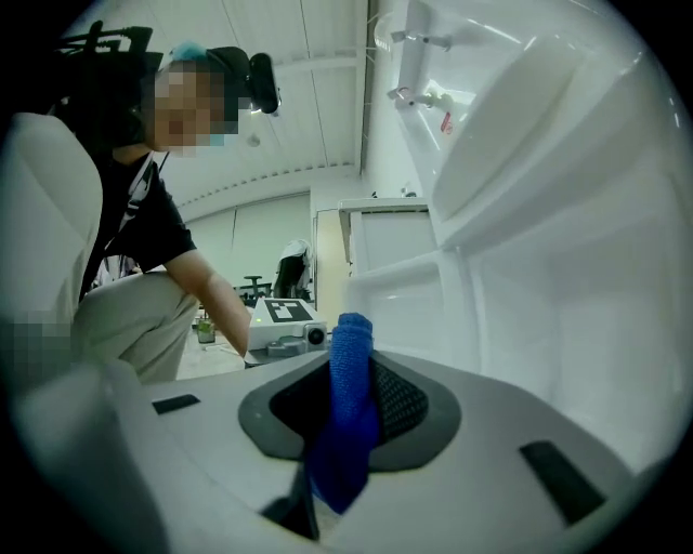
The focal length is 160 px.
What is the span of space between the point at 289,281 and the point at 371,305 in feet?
5.30

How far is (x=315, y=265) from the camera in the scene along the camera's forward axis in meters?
2.33

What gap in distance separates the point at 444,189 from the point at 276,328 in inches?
9.42

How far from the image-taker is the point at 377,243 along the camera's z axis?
742 millimetres

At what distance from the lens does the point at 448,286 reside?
0.23 metres

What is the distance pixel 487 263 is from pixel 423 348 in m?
0.20

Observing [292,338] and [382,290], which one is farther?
[382,290]

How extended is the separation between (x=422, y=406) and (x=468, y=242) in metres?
0.21

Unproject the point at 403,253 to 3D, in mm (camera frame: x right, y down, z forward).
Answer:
(254, -92, 735)

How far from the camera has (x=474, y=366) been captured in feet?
0.59

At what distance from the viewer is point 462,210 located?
0.520 feet

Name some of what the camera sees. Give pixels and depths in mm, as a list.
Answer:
- cloth (349, 395): 75 mm

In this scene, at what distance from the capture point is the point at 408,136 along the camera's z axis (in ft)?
0.87

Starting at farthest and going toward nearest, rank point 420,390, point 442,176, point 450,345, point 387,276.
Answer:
point 387,276
point 450,345
point 442,176
point 420,390

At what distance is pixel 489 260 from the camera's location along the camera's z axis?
0.18m

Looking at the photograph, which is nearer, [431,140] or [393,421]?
[393,421]

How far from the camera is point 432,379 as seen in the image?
0.199 feet

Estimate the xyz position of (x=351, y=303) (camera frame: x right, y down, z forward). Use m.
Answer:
(0.007, 0.079, 0.424)
